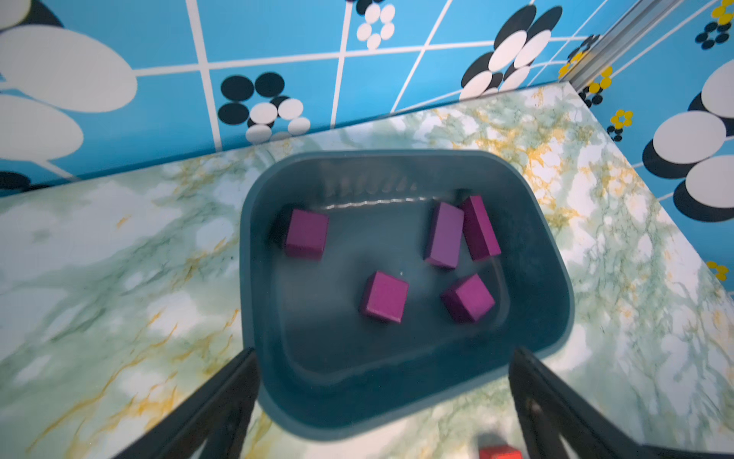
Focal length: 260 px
the storage bin at 556,279 approach depth from fingertips - 4.4 inches.
TCP lateral offset to the storage bin at 556,279 - 6.0 inches to the right.
